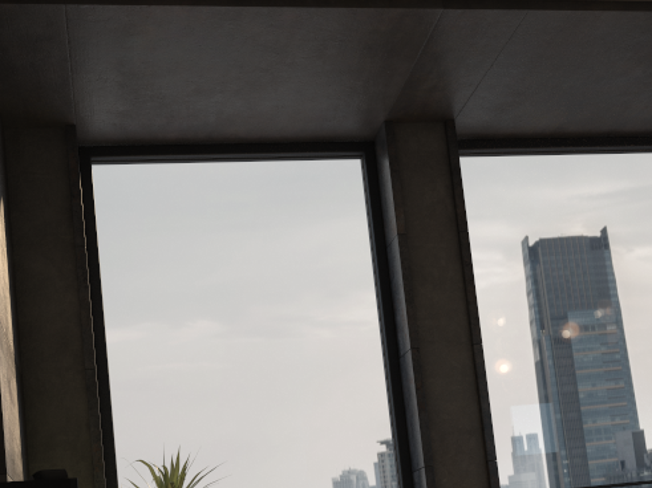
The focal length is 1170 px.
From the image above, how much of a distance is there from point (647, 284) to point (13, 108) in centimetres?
344

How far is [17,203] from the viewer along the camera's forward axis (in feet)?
19.0

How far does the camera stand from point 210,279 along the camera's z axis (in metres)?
6.11

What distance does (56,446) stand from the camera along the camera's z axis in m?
5.46

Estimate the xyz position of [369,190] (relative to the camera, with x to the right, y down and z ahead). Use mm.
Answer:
(236, -279, 6360)

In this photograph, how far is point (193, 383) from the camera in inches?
233

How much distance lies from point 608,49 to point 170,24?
2.04m

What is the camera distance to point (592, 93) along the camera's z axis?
611 cm

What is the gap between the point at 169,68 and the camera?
17.8ft

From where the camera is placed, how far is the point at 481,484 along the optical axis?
5744 mm

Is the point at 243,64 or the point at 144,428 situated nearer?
the point at 243,64

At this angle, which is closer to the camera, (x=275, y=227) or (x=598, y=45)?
(x=598, y=45)

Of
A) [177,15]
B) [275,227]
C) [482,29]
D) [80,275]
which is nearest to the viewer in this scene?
[177,15]

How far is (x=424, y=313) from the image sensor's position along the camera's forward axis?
5965 mm

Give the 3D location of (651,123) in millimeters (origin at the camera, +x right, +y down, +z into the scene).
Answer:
(1810, -666, 6595)

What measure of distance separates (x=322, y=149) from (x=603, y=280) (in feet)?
5.60

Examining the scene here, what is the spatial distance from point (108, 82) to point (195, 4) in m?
0.78

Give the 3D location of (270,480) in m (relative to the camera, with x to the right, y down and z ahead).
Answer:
(-0.29, 1.19, 5.84)

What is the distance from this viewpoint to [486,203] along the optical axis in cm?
650

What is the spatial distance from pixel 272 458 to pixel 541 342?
5.25 ft

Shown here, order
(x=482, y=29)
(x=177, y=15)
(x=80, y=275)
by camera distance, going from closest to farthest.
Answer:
(x=177, y=15), (x=482, y=29), (x=80, y=275)

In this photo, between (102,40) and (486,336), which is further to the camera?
(486,336)

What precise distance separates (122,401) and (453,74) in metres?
2.26
